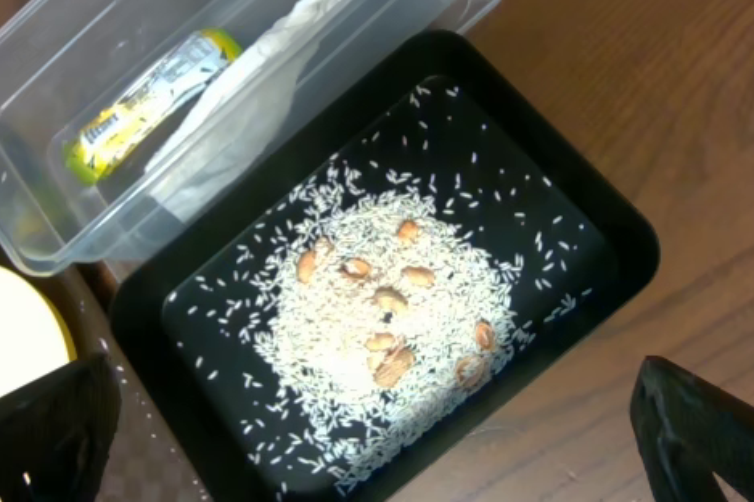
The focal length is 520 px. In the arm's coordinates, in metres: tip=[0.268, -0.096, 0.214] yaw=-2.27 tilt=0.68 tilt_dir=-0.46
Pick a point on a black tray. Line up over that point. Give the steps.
Black tray: pixel (434, 98)
Where the gripper would land: (439, 352)
Gap right in the image ≈ 0.000 m
Gap up in the image ≈ 0.158 m
Image right, in the arm's axes = (cos(yaw), sin(yaw)) = (cos(-2.27), sin(-2.27)) = (-0.644, -0.765)
Image up, in the arm's axes = (-sin(yaw), cos(yaw)) = (0.765, -0.644)
Move = gap right * image right + gap up * image up = 0.000 * (-0.644, -0.765) + 0.158 * (0.765, -0.644) = (0.121, -0.102) m
Goal = tip + move = (0.268, -0.096) + (0.121, -0.102) = (0.389, -0.198) m
Distance to move = sqrt(0.121^2 + (-0.102)^2) = 0.158 m
Lined up already (within 0.02 m)? 0.158 >= 0.02, so no
